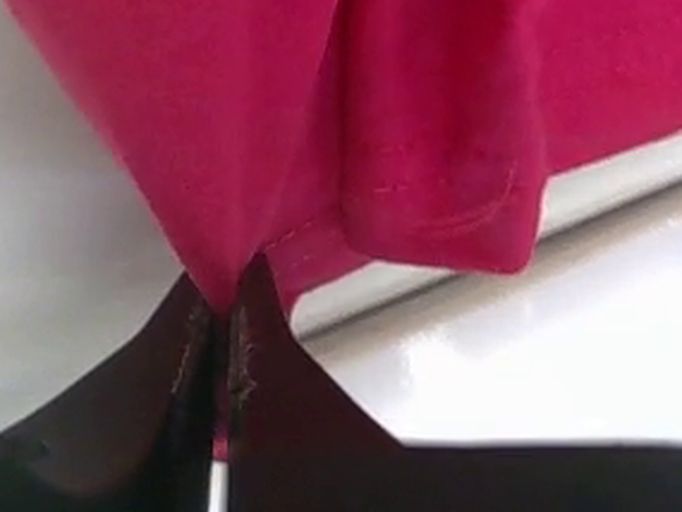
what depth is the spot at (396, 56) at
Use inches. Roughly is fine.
5 inches
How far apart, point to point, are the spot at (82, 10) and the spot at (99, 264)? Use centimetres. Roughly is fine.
6 centimetres
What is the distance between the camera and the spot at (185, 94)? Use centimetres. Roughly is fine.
12 centimetres
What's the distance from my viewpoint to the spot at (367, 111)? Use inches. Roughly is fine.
6 inches
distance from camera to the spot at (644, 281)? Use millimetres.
247 millimetres
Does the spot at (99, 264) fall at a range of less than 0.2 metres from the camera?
yes
